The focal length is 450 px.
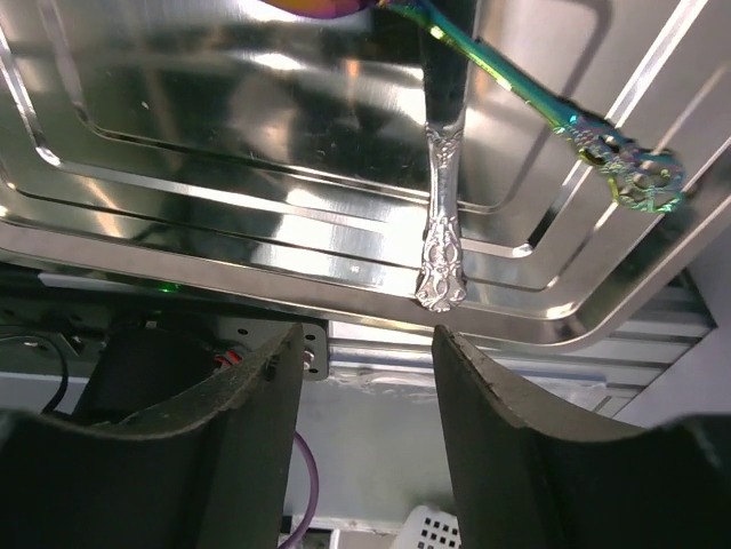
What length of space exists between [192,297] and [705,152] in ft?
0.84

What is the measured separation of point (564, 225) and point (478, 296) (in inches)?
2.41

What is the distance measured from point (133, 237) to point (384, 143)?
138mm

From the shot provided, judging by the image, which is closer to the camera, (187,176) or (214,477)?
(214,477)

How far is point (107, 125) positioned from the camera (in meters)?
0.18

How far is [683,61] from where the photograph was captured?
0.14m

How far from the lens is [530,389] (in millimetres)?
89

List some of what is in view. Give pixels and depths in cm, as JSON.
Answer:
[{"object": "silver ornate handle", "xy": [440, 217], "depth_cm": 19.7}, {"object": "tray", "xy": [206, 137], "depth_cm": 17.9}, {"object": "iridescent handle", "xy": [571, 126], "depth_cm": 15.9}]

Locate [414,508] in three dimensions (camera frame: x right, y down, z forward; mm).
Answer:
(55, 291, 560)

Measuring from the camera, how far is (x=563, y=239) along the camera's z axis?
0.676 ft

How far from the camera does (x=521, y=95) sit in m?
0.15

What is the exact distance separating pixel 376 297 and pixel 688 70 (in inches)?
6.41

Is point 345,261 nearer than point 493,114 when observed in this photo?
No

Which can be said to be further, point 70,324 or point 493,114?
point 70,324

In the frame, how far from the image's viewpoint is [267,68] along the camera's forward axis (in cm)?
15.5

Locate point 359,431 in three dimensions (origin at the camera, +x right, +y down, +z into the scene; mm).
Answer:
(-10, 135, 392)

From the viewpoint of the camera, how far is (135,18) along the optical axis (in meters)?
0.14

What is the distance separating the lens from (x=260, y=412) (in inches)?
3.51
